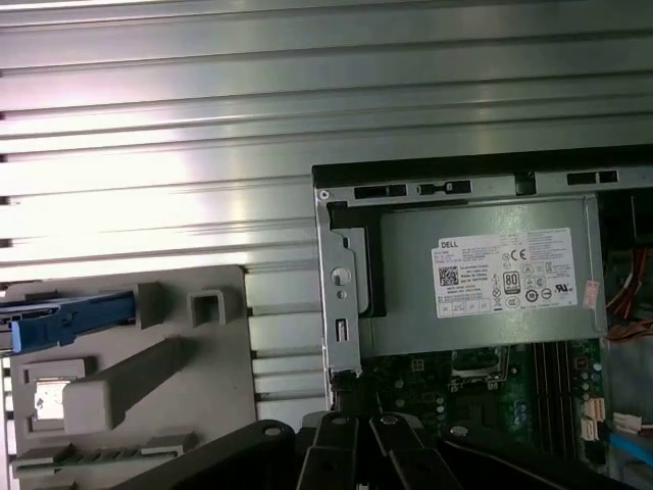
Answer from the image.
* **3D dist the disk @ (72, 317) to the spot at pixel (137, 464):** 18.5cm
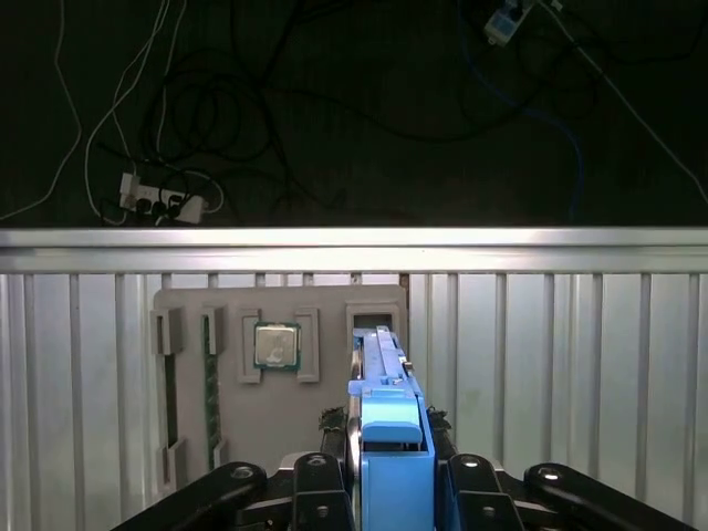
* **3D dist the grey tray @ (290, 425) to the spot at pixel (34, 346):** 22.8cm
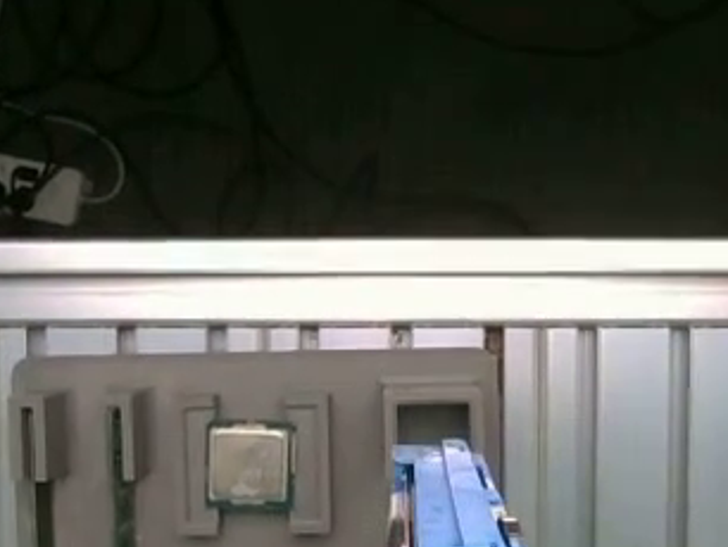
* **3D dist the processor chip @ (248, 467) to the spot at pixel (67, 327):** 10.2cm
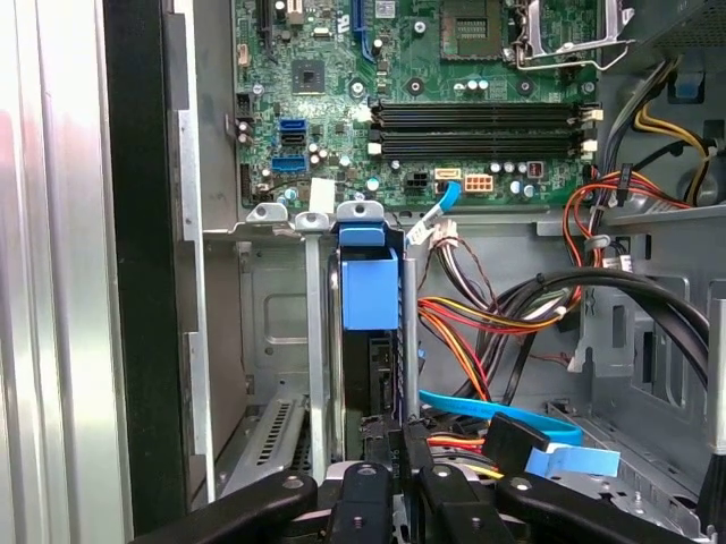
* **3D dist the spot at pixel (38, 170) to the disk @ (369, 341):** 29.2cm
